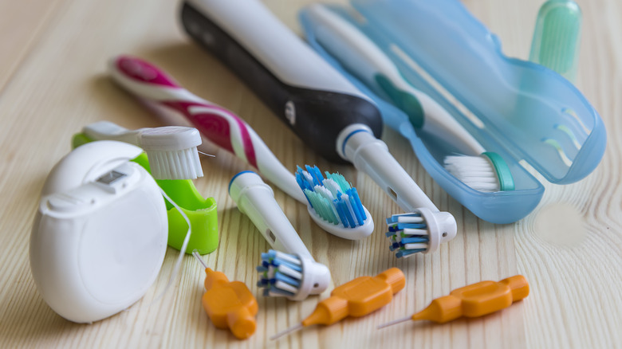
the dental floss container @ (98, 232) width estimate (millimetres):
42
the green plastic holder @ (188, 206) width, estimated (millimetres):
22
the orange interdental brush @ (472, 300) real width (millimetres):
10
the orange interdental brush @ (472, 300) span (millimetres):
51
